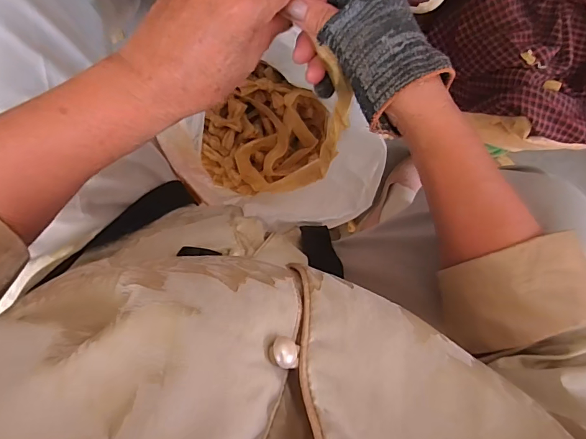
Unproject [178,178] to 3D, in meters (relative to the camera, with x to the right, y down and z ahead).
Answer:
(-0.124, -0.048, 0.484)

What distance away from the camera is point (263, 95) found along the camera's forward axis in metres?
0.678

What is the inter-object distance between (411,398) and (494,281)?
5.23 inches

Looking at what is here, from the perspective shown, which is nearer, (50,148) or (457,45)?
(50,148)

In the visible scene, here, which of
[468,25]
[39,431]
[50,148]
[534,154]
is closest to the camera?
[39,431]

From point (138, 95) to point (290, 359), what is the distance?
175mm

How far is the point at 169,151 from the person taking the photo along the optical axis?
49.8 cm

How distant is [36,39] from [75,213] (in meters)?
0.169

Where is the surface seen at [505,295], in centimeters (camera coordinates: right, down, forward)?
(14.4, 5.1, 26.9)

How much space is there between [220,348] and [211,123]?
1.925 ft

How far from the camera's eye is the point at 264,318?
0.548 feet

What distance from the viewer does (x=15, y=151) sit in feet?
0.807

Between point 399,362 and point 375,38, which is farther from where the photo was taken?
point 375,38

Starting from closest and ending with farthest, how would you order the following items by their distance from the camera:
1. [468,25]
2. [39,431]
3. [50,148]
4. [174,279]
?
1. [39,431]
2. [174,279]
3. [50,148]
4. [468,25]

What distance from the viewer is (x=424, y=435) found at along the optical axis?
0.569 feet

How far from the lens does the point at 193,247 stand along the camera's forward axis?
1.010ft

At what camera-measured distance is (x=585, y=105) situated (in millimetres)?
497

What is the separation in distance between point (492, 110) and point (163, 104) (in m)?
0.424

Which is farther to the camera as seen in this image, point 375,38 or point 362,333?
point 375,38

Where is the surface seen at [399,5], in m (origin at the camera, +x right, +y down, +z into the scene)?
(0.072, -0.142, 0.263)

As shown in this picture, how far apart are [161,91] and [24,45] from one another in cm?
24.4

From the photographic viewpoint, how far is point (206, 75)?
10.15 inches

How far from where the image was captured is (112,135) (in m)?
0.255
